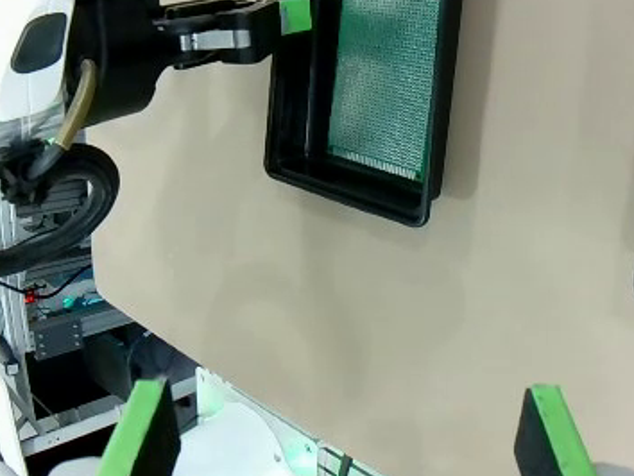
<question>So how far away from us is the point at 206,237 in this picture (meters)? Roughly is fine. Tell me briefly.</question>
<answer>The point at 206,237 sits 0.55 m from the camera.</answer>
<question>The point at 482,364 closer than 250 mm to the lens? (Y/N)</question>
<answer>N</answer>
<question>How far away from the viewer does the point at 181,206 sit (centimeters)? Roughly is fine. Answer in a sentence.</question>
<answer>From the viewpoint of this photo, the point at 181,206 is 57 cm away.</answer>
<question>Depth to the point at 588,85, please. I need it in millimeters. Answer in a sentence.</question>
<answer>The distance from the camera to the point at 588,85 is 292 mm.</answer>
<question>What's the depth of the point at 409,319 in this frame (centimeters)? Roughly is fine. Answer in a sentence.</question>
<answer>The estimated depth of the point at 409,319 from the camera is 40 cm.</answer>
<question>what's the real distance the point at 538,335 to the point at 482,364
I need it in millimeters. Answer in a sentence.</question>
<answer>The vector from the point at 538,335 to the point at 482,364 has a length of 44 mm.</answer>
